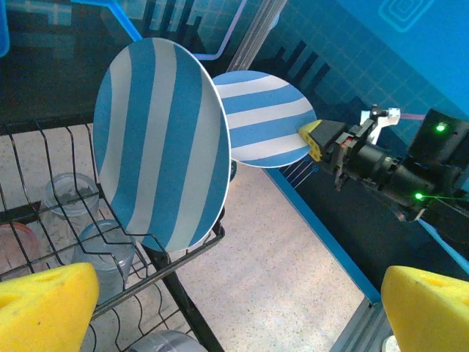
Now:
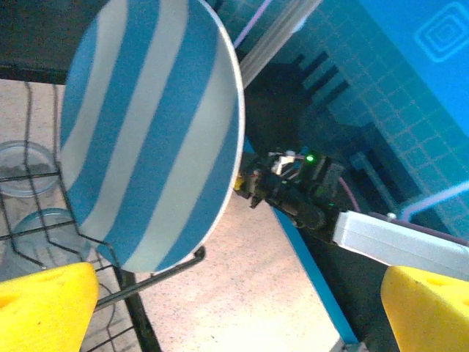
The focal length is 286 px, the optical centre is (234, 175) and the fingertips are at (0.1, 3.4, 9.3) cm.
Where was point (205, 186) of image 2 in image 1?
[214, 172]
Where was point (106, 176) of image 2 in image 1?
[139, 183]
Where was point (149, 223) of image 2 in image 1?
[178, 212]
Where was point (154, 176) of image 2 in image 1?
[175, 175]
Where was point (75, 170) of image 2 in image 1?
[114, 185]
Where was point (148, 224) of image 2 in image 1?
[177, 213]
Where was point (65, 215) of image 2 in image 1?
[112, 223]
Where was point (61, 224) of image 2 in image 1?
[111, 230]
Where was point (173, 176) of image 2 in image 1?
[189, 172]
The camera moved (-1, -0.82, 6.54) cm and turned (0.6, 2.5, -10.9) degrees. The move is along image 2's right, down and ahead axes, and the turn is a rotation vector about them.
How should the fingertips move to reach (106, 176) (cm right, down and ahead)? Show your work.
Match in image 1: (139, 183)
Lens distortion: small
Without the rotation = (139, 183) rotated by (-0.6, -2.5, 10.9) degrees = (125, 167)
Parallax in x = 125 - 106 = 19 px
Pixels from centre = 125 - 234 = -109 px
Depth = (focal length * move right - pixels from centre * move ahead) / parallax = (286 * (-1) - (-109) * 6.54) / 19 = (-286 - (-712.86)) / 19 = 426.86 / 19 = 22.5 cm
Right of the camera = (x - centre x) * depth / focal length = (106 - 234) * 22.5 / 286 = -10.1 cm
Down from the camera = (y - centre y) * depth / focal length = (176 - 175) * 22.5 / 286 = 0.1 cm
From the fingertips = (right, down, depth) - fingertips = (-10.1, 0.1, 22.5) - (0.1, 3.4, 9.3) = (-10.2, -3.3, 13.2) cm
Between the fingers? no
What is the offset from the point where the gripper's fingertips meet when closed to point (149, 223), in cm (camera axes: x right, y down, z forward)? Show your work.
Match in image 1: (178, 212)
Lens distortion: small
Without the rotation = (178, 212) rotated by (-0.6, -2.5, 10.9) degrees = (159, 203)
Parallax in y = 203 - 223 = -20 px
Pixels from centre = 203 - 175 = 28 px
Depth = (focal length * move down - pixels from centre * move ahead) / parallax = (286 * (-0.82) - 28 * 6.54) / (-20) = (-234.52 - 183.12) / (-20) = -417.64 / (-20) = 20.9 cm
Right of the camera = (x - centre x) * depth / focal length = (149 - 234) * 20.9 / 286 = -6.2 cm
Down from the camera = (y - centre y) * depth / focal length = (223 - 175) * 20.9 / 286 = 3.5 cm
From the fingertips = (right, down, depth) - fingertips = (-6.2, 3.5, 20.9) - (0.1, 3.4, 9.3) = (-6.3, 0.1, 11.6) cm
Between the fingers? no
